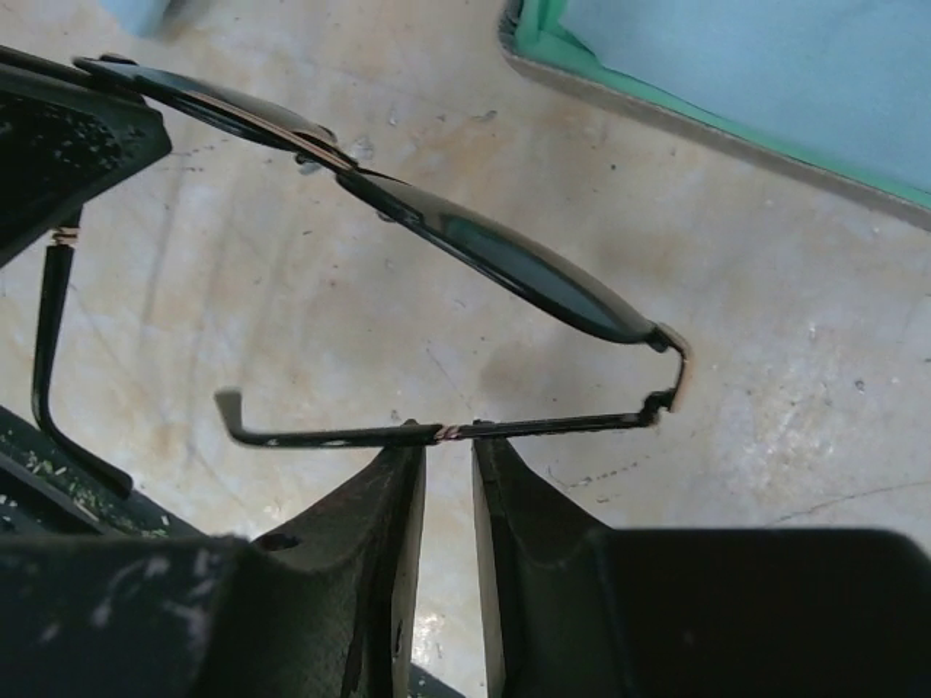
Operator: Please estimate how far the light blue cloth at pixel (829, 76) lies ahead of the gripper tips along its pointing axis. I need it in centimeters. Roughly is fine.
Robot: roughly 6 centimeters
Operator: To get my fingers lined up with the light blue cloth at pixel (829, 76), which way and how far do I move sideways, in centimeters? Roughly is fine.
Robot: right: 10 centimeters
